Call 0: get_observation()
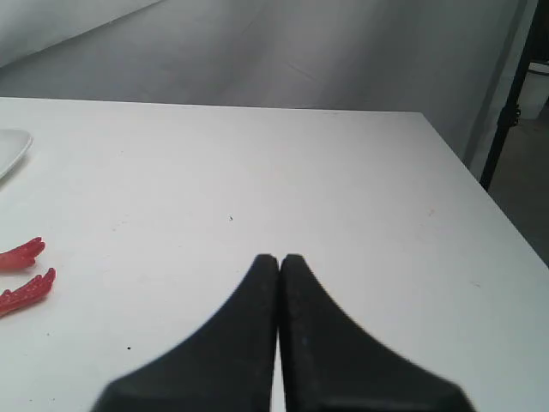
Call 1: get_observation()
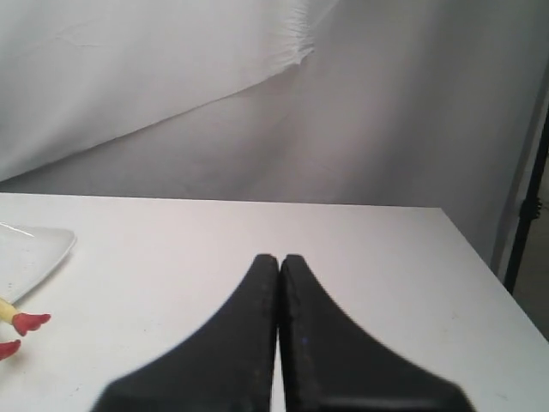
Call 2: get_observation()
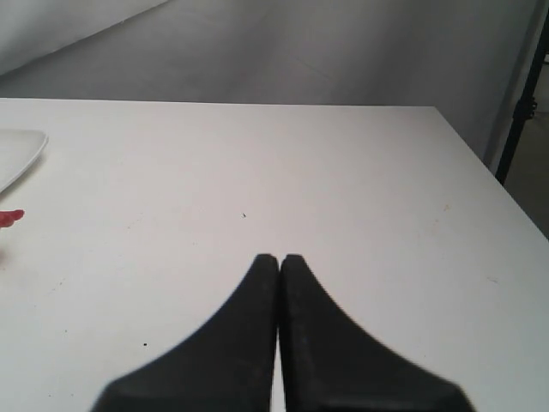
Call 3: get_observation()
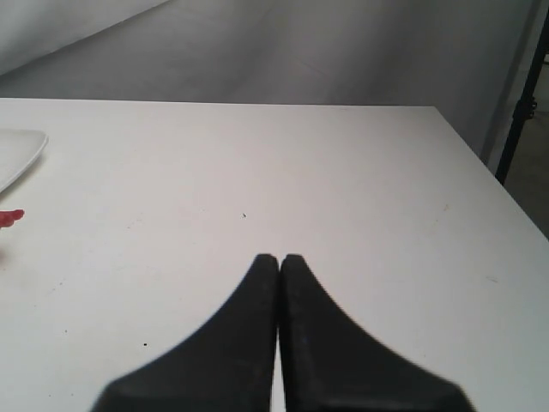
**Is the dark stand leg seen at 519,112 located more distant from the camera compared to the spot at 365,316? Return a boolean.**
true

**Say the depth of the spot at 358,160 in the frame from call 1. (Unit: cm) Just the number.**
91.8

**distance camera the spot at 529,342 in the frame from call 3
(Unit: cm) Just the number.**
32.4

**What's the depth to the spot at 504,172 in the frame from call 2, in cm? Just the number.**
97.6

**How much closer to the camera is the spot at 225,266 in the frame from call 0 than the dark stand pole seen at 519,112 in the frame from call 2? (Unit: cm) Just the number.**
52.3

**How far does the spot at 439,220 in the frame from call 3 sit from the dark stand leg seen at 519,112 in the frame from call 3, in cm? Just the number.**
60.7

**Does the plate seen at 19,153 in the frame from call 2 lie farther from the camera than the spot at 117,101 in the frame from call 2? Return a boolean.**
false

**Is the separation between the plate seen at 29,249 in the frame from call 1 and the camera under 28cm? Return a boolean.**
false

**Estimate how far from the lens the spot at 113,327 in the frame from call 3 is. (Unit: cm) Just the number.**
32.1

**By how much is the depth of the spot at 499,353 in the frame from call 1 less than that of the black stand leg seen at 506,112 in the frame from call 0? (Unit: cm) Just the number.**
48.8

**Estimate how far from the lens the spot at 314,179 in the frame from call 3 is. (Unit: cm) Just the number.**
50.3

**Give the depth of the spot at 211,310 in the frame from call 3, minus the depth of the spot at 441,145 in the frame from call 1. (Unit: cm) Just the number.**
-55.9

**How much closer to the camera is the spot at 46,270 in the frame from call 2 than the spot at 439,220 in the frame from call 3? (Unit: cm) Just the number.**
7.9

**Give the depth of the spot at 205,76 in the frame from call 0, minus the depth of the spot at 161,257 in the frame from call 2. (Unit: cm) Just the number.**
50.9

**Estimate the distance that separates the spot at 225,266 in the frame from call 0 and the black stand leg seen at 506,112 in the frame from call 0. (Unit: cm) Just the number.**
79.5

